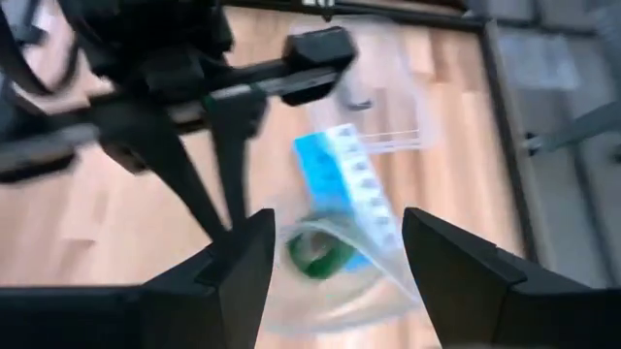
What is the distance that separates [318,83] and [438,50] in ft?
1.555

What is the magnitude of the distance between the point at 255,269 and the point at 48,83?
524 millimetres

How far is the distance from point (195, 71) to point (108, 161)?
13.96 inches

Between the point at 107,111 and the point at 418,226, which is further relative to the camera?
the point at 107,111

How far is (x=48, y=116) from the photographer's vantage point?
0.136 metres

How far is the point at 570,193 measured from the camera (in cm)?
146.9

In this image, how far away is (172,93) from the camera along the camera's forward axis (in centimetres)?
13.7

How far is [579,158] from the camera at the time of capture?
5.053 feet

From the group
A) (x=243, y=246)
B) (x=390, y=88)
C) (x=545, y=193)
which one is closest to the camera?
(x=243, y=246)

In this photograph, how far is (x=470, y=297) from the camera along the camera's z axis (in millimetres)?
70

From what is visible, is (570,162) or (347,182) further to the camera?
(570,162)

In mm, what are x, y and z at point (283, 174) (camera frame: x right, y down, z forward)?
(-36, 1, 448)

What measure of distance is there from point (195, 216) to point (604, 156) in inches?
82.36

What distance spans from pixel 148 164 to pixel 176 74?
0.132 feet

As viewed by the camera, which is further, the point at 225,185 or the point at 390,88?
the point at 390,88

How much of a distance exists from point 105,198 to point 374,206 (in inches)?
13.69

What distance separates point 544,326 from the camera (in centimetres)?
5.1

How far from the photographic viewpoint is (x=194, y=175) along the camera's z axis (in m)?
0.141

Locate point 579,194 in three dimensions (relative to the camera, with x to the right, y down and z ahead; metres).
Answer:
(1.276, 0.100, 1.474)

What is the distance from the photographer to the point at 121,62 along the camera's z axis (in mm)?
133

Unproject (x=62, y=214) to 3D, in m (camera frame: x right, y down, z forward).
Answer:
(-0.306, 0.052, 0.388)

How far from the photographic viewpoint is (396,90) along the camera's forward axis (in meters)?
0.521

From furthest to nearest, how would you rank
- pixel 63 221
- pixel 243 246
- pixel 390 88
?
pixel 390 88
pixel 63 221
pixel 243 246
